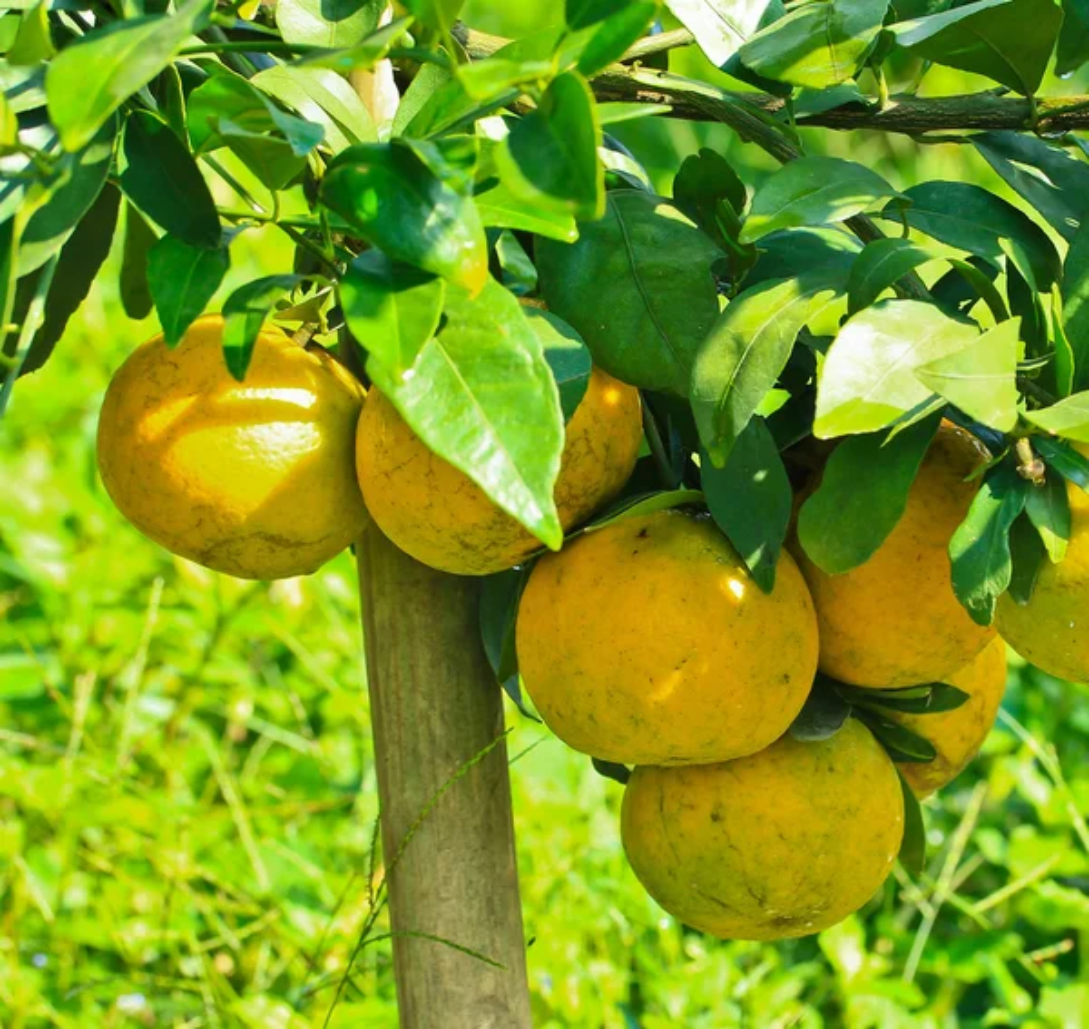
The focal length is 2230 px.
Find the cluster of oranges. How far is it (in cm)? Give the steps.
Pixel: (599, 614)
Opposite edges: (113, 382), (948, 781)
Apparent size = √((948 − 113)² + (781 − 382)²) = 925 px
True size ≈ 24.7 cm
Depth = focal length × true size ÷ apparent size = 2230 × 24.7 ÷ 925 = 59.5 cm
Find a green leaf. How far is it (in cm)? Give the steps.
Pixel: (487, 405)
Opposite edges: (447, 293), (552, 547)
Apparent size = √((552 − 447)² + (547 − 293)²) = 275 px
True size ≈ 6.0 cm
Depth = focal length × true size ÷ apparent size = 2230 × 6.0 ÷ 275 = 48.7 cm
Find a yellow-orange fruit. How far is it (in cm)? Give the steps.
Pixel: (663, 645)
Opposite edges: (518, 623), (815, 666)
Apparent size = √((815 − 518)² + (666 − 623)²) = 300 px
True size ≈ 7.9 cm
Depth = focal length × true size ÷ apparent size = 2230 × 7.9 ÷ 300 = 58.7 cm
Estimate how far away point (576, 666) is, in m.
0.583
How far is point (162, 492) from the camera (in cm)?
59.4
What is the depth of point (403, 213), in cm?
48.1
